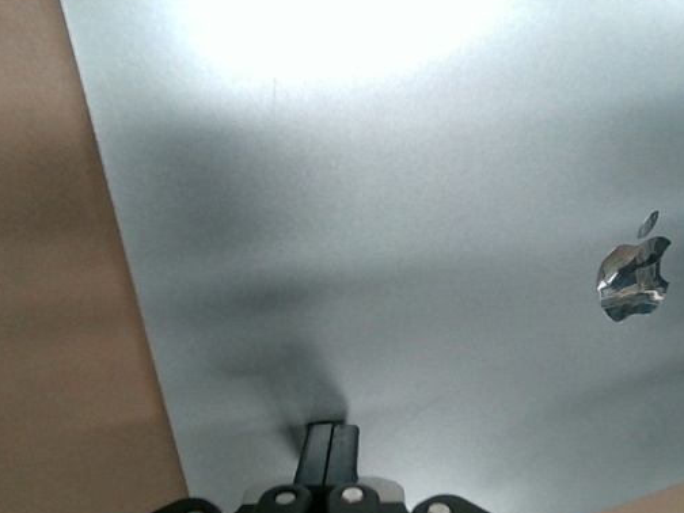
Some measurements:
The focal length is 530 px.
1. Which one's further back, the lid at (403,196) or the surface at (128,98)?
The lid at (403,196).
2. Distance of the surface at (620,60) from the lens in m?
Around 0.153 m.
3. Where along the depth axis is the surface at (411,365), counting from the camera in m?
Around 0.166 m.
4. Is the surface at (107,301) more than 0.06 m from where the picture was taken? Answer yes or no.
Yes.
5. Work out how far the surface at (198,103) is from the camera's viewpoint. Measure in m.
Around 0.127 m.
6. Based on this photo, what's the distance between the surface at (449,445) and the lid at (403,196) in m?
Around 0.091 m.
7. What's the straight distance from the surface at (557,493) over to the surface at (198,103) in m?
Around 0.193 m.
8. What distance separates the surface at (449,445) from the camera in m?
Around 0.181 m.
